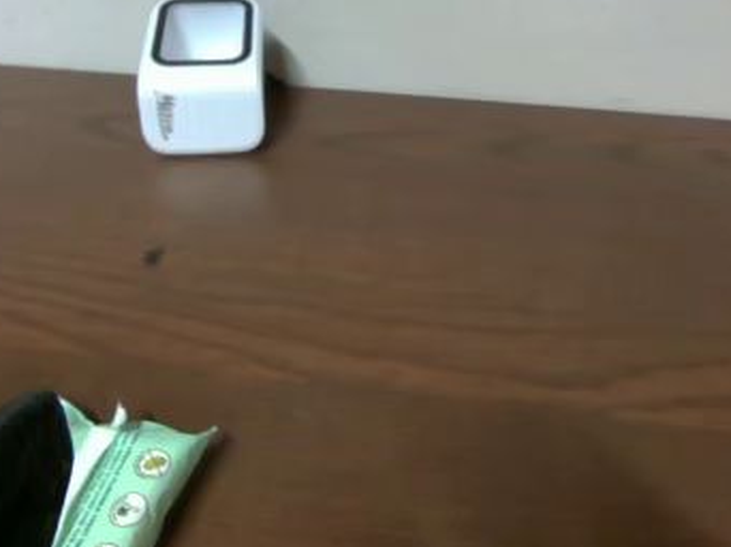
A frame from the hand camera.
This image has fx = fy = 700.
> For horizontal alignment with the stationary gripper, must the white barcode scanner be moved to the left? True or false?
False.
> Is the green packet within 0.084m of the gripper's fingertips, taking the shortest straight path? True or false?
False.
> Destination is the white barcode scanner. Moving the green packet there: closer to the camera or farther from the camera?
Farther.
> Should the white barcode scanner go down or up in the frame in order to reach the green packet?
Down.
